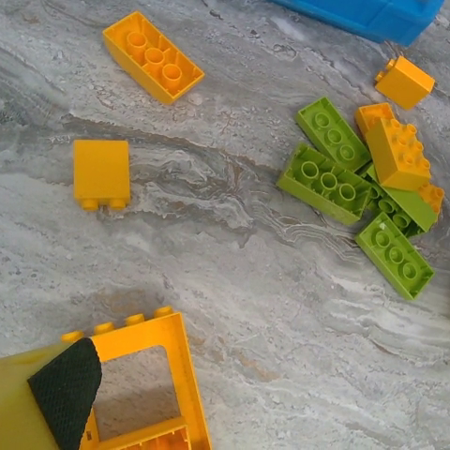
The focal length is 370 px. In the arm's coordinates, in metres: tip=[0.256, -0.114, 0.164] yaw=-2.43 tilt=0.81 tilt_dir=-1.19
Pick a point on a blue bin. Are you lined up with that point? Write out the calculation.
Blue bin: at (397, 21)
Spot straight below the gripper: (197, 352)
Error right in the picture ≈ 0.141 m
Error up in the picture ≈ 0.259 m
Picture right, in the arm's axes = (cos(yaw), sin(yaw)) = (cos(-2.43), sin(-2.43)) = (-0.757, -0.653)
Picture up, in the arm's axes = (-sin(yaw), cos(yaw)) = (0.653, -0.757)
Move = error right × picture right + error up × picture up = 0.141 × (-0.757, -0.653) + 0.259 × (0.653, -0.757) = (0.062, -0.288) m
New position = tip + move = (0.256, -0.114) + (0.062, -0.288) = (0.318, -0.402) m
Length of the move = √(0.062² + (-0.288)²) = 0.295 m
Lined up (within 0.02 m)? 0.295 ≥ 0.02, so no
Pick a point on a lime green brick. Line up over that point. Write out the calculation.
Lime green brick: at (382, 241)
Spot straight below the gripper: (197, 352)
Error right in the picture ≈ 0.135 m
Error up in the picture ≈ 0.080 m
Picture right, in the arm's axes = (cos(yaw), sin(yaw)) = (cos(-2.43), sin(-2.43)) = (-0.757, -0.653)
Picture up, in the arm's axes = (-sin(yaw), cos(yaw)) = (0.653, -0.757)
Move = error right × picture right + error up × picture up = 0.135 × (-0.757, -0.653) + 0.080 × (0.653, -0.757) = (-0.050, -0.149) m
New position = tip + move = (0.256, -0.114) + (-0.050, -0.149) = (0.206, -0.263) m
Length of the move = √((-0.050)² + (-0.149)²) = 0.157 m
Lined up before the move (within 0.02 m)? 0.157 ≥ 0.02, so no
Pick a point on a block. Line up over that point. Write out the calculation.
Block: at (142, 51)
Spot straight below the gripper: (197, 352)
Error right in the picture ≈ -0.051 m
Error up in the picture ≈ 0.195 m
Picture right, in the arm's axes = (cos(yaw), sin(yaw)) = (cos(-2.43), sin(-2.43)) = (-0.757, -0.653)
Picture up, in the arm's axes = (-sin(yaw), cos(yaw)) = (0.653, -0.757)
Move = error right × picture right + error up × picture up = -0.051 × (-0.757, -0.653) + 0.195 × (0.653, -0.757) = (0.166, -0.114) m
New position = tip + move = (0.256, -0.114) + (0.166, -0.114) = (0.422, -0.228) m
Length of the move = √(0.166² + (-0.114)²) = 0.201 m
Lined up before the move (within 0.02 m)? 0.201 ≥ 0.02, so no
